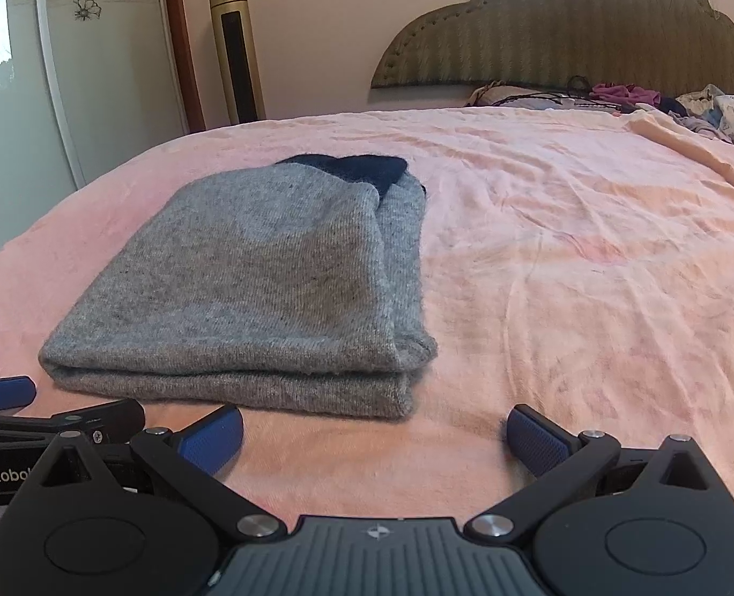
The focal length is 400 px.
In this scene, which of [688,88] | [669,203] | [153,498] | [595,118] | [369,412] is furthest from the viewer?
[688,88]

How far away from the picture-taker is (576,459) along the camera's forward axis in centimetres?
7.2

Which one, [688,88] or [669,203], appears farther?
[688,88]

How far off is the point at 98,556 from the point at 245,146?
60.3 cm

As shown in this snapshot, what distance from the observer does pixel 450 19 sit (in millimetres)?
1145

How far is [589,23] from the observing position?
106.8 centimetres

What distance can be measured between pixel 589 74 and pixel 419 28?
26.75 inches

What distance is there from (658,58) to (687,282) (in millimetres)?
1645

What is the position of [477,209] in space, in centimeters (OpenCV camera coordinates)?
(8.2, -6.6, 28.6)

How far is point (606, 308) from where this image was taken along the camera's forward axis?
0.176 metres

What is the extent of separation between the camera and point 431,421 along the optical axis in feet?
0.464

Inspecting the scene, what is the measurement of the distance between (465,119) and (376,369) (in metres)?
0.574

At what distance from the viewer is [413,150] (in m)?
0.439

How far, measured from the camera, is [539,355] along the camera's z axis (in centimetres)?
16.0

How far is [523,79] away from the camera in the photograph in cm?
125.8

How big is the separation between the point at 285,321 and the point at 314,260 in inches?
1.30

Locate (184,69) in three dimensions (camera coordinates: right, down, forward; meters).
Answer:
(-0.708, -0.887, 1.240)

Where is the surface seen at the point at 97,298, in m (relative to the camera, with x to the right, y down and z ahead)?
(-0.152, -0.002, 0.188)

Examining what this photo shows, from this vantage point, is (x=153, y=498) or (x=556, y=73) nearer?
(x=153, y=498)

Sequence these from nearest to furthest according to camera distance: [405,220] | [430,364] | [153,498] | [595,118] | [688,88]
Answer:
[153,498] < [430,364] < [405,220] < [595,118] < [688,88]

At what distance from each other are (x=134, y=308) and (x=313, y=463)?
0.133 m

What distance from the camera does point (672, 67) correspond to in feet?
3.523

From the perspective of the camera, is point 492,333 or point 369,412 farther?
point 492,333
